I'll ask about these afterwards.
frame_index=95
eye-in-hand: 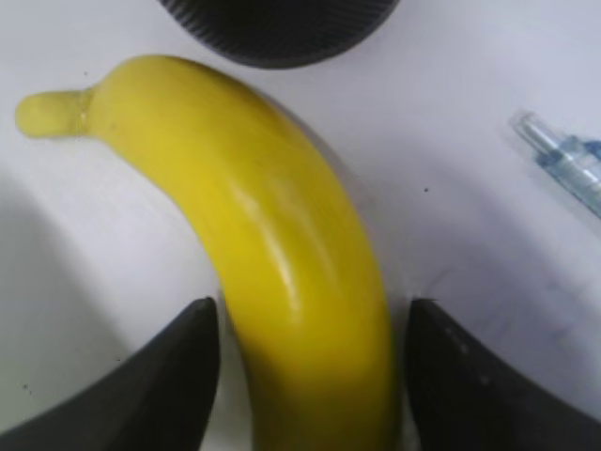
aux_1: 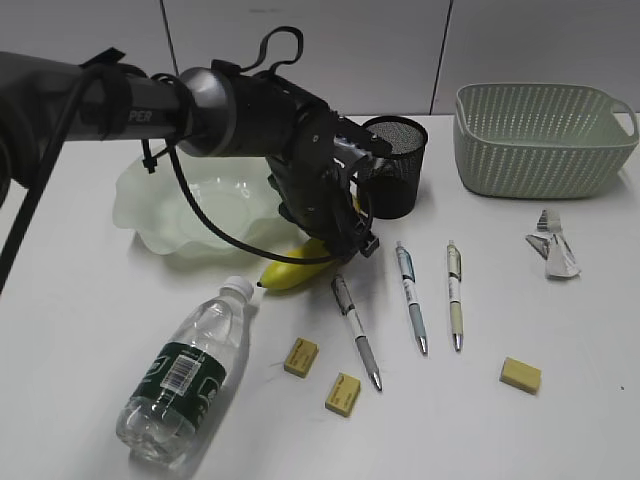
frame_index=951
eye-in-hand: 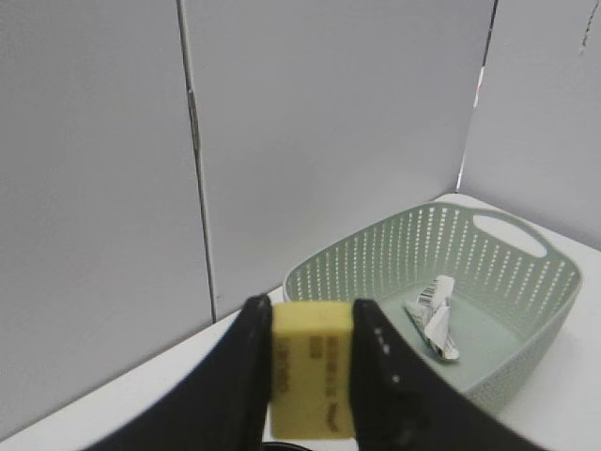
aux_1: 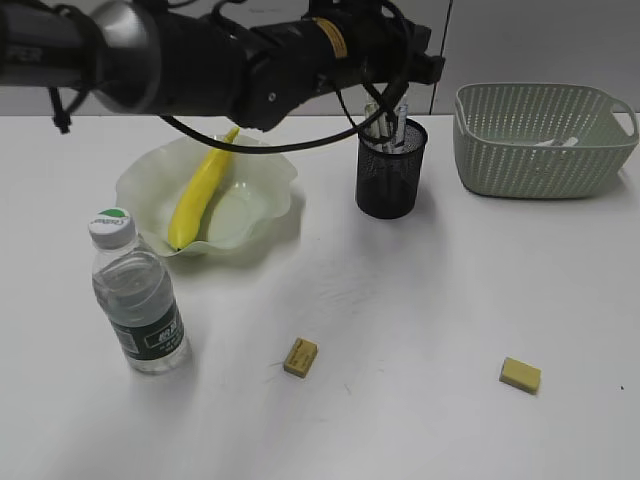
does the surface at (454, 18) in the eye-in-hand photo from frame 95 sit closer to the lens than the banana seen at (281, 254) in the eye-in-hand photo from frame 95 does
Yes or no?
No.
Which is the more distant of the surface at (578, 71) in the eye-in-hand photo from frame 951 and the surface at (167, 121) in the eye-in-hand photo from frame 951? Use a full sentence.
Checking the surface at (578, 71) in the eye-in-hand photo from frame 951 against the surface at (167, 121) in the eye-in-hand photo from frame 951, the farther from the camera turns out to be the surface at (578, 71) in the eye-in-hand photo from frame 951.
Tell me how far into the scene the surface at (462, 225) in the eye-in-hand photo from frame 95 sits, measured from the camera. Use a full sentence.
The surface at (462, 225) in the eye-in-hand photo from frame 95 has a depth from the camera of 4.9 inches.
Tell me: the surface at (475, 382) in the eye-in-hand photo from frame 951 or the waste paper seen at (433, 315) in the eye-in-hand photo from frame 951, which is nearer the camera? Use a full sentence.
Between the surface at (475, 382) in the eye-in-hand photo from frame 951 and the waste paper seen at (433, 315) in the eye-in-hand photo from frame 951, the one more in the foreground is the surface at (475, 382) in the eye-in-hand photo from frame 951.
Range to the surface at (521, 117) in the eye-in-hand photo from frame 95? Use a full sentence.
In camera coordinates, the surface at (521, 117) in the eye-in-hand photo from frame 95 has a depth of 4.9 inches.
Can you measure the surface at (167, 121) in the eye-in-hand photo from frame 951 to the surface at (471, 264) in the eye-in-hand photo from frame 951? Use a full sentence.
The surface at (471, 264) in the eye-in-hand photo from frame 951 lies at a distance from the surface at (167, 121) in the eye-in-hand photo from frame 951 of about 11.5 inches.
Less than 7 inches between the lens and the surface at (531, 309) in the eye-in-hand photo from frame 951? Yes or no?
No.
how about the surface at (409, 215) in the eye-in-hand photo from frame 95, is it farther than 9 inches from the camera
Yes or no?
No.
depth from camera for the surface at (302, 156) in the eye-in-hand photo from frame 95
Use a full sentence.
The surface at (302, 156) in the eye-in-hand photo from frame 95 sits 4.2 inches from the camera.
